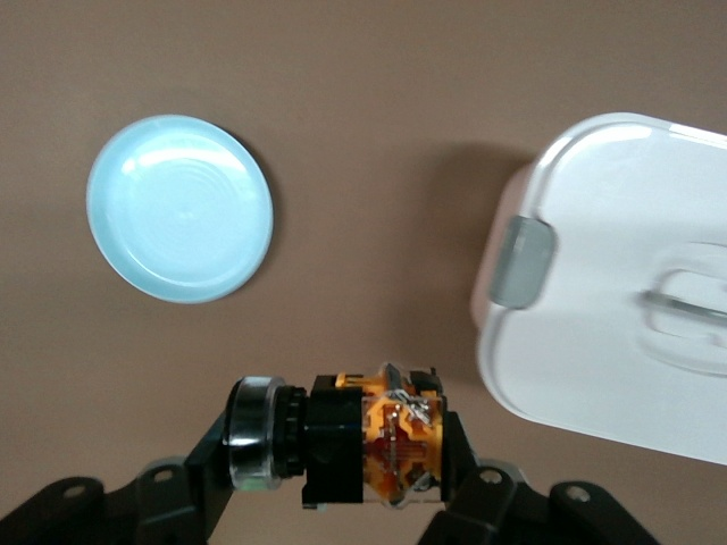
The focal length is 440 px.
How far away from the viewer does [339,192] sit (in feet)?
1.49

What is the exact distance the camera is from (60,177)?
0.45 meters

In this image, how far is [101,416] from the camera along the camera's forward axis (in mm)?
504

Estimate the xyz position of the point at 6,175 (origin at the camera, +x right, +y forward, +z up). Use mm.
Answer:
(-370, 448, 105)

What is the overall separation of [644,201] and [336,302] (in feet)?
0.97

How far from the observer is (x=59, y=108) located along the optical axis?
0.43m

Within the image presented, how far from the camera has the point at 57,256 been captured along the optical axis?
465 mm

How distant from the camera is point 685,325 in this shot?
323mm

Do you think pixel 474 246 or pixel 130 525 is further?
pixel 474 246

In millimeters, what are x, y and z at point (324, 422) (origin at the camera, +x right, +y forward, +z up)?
(-13, 131, -44)

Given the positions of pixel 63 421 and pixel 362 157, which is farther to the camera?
pixel 63 421

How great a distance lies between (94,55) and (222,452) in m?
0.46

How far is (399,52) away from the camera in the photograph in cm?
42.7

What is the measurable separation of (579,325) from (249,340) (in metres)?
0.33

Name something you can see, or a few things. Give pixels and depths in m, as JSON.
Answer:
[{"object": "switch", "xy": [392, 438], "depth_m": 0.131}, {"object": "white lidded box", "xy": [613, 285], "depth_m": 0.316}, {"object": "empty blue plate", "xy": [180, 208], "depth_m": 0.447}]

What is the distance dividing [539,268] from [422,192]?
17.7cm

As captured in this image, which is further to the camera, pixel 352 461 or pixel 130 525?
pixel 352 461

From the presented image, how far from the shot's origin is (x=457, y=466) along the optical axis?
0.398 ft
